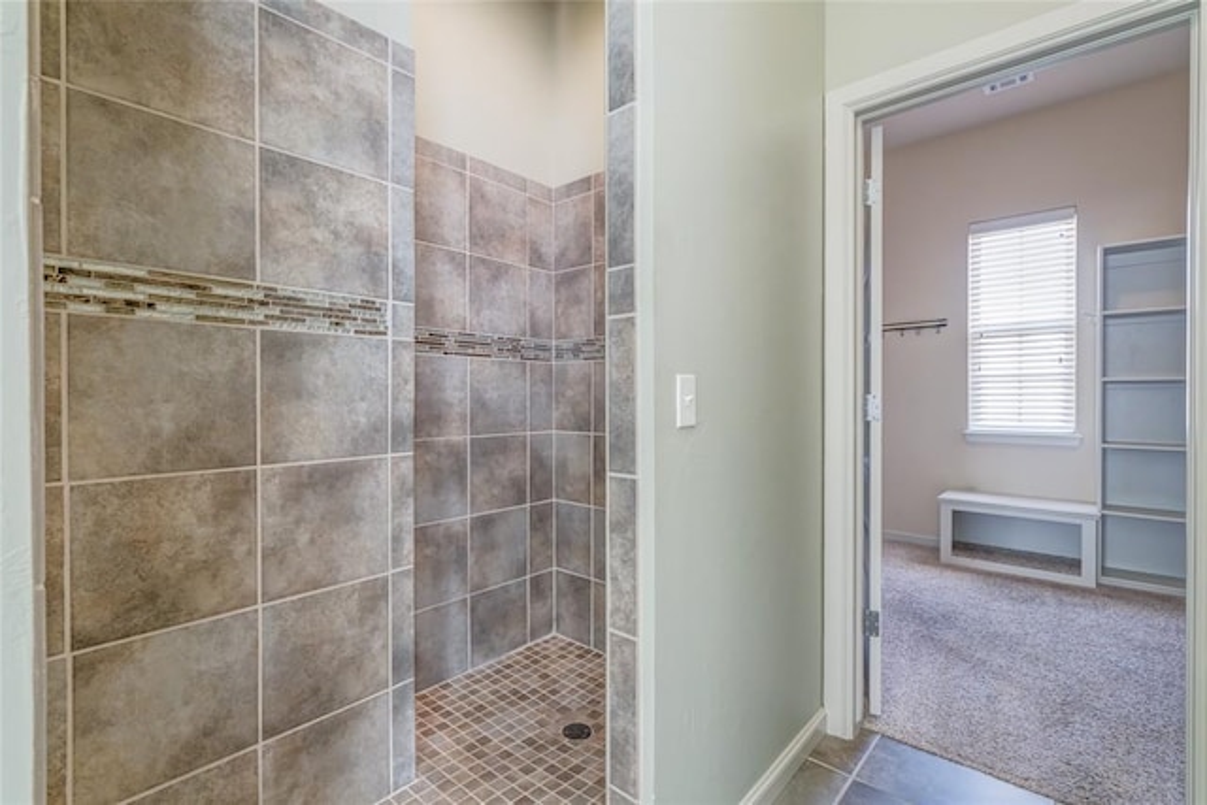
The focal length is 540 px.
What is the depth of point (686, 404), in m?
1.24
